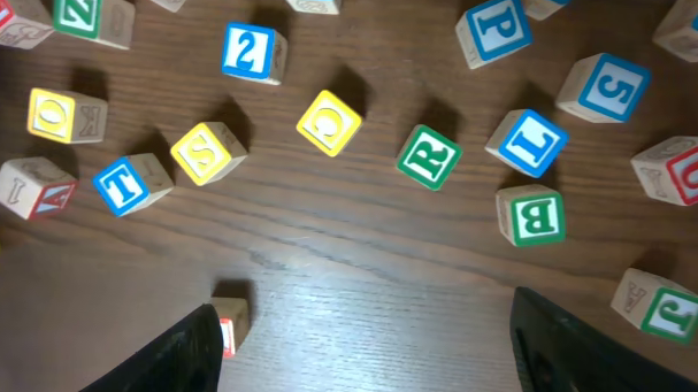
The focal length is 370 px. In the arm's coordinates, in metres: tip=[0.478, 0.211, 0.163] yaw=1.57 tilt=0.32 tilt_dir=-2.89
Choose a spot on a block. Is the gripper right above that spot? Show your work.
Block: at (133, 182)
Going straight down, the gripper lands at: (374, 212)
Offset right in the image ≈ -0.155 m
Offset up in the image ≈ 0.022 m
Image right, in the arm's axes = (cos(yaw), sin(yaw)) = (cos(1.57), sin(1.57)) = (0.001, 1.000)
Image up, in the arm's axes = (-sin(yaw), cos(yaw)) = (-1.000, 0.001)
Move = offset right × image right + offset up × image up = -0.155 × (0.001, 1.000) + 0.022 × (-1.000, 0.001) = (-0.022, -0.155) m
Goal = tip + move = (0.478, 0.211) + (-0.022, -0.155) = (0.456, 0.056) m
Distance to move = √((-0.022)² + (-0.155)²) = 0.157 m
Lined up (within 0.02 m)? 0.157 ≥ 0.02, so no
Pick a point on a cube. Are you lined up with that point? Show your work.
Cube: at (606, 83)
Going straight down, the gripper lands at: (374, 212)
Offset right in the image ≈ 0.129 m
Offset up in the image ≈ 0.081 m
Image right, in the arm's axes = (cos(yaw), sin(yaw)) = (cos(1.57), sin(1.57)) = (0.001, 1.000)
Image up, in the arm's axes = (-sin(yaw), cos(yaw)) = (-1.000, 0.001)
Move = offset right × image right + offset up × image up = 0.129 × (0.001, 1.000) + 0.081 × (-1.000, 0.001) = (-0.081, 0.129) m
Goal = tip + move = (0.478, 0.211) + (-0.081, 0.129) = (0.397, 0.340) m
Distance to move = √((-0.081)² + 0.129²) = 0.152 m
Lined up (within 0.02 m)? 0.152 ≥ 0.02, so no
